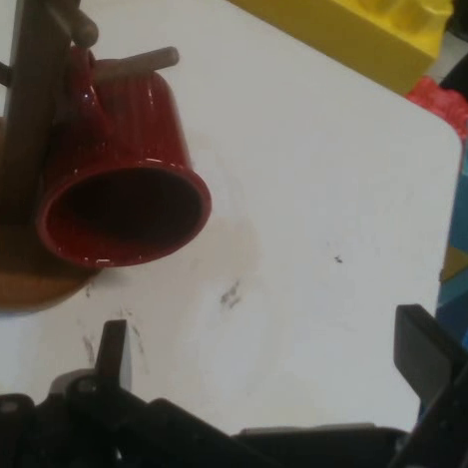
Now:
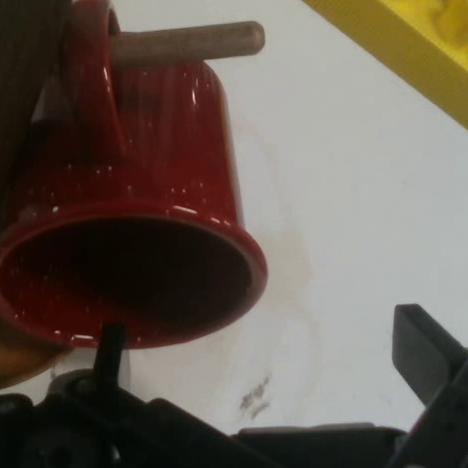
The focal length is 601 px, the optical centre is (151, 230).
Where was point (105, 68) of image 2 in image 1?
[91, 86]
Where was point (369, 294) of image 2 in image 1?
[308, 217]
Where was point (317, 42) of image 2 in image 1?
[249, 34]
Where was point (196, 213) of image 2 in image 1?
[160, 161]
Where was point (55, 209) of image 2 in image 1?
[75, 170]
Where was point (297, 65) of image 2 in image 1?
[235, 55]
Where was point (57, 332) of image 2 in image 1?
[86, 259]
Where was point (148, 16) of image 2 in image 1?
[114, 36]
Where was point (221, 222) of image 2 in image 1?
[176, 165]
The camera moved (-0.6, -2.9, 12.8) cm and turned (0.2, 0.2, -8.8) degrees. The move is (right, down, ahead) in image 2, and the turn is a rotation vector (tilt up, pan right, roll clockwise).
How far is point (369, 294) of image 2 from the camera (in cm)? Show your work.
In image 1: (308, 217)
Lens distortion: small
Corrected for the turn = (308, 217) rotated by (-0.2, -0.2, 8.8) degrees = (306, 243)
Disparity in x = 306 - 369 = -63 px
Pixels from centre = 306 - 151 = 155 px
Depth = (focal length * move right - pixels from centre * move ahead) / disparity = (601 * (-0.6) - 155 * 12.8) / (-63) = (-360.6 - 1984) / (-63) = -2344.6 / (-63) = 37.2 cm
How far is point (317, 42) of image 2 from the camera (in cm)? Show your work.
In image 1: (249, 34)
Lens distortion: small
Corrected for the turn = (249, 34) rotated by (-0.2, -0.2, 8.8) degrees = (275, 54)
Disparity in x = 275 - 317 = -42 px
Pixels from centre = 275 - 151 = 124 px
Depth = (focal length * move right - pixels from centre * move ahead) / disparity = (601 * (-0.6) - 124 * 12.8) / (-42) = (-360.6 - 1587.2) / (-42) = -1947.8 / (-42) = 46.4 cm
